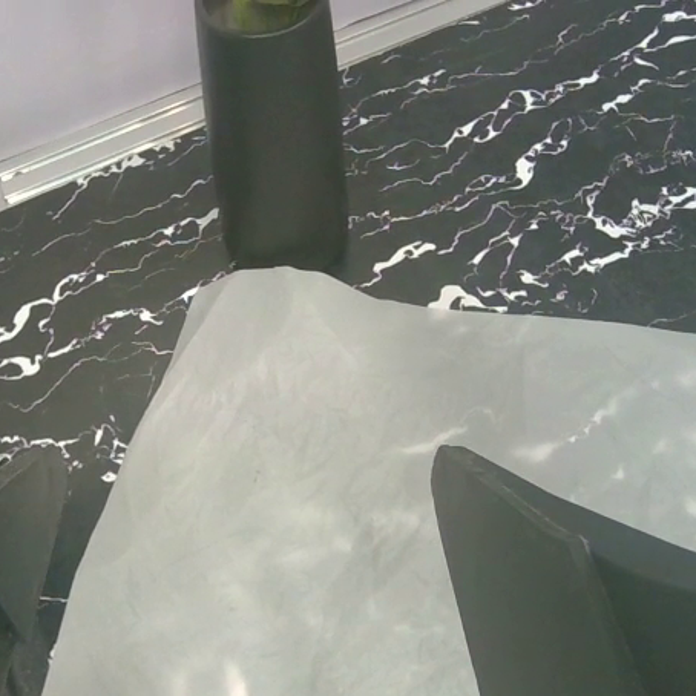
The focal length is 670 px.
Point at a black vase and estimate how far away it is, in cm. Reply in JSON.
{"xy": [270, 77], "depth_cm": 35.5}
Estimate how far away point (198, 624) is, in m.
0.415
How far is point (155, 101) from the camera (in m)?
0.642
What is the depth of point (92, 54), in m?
0.614
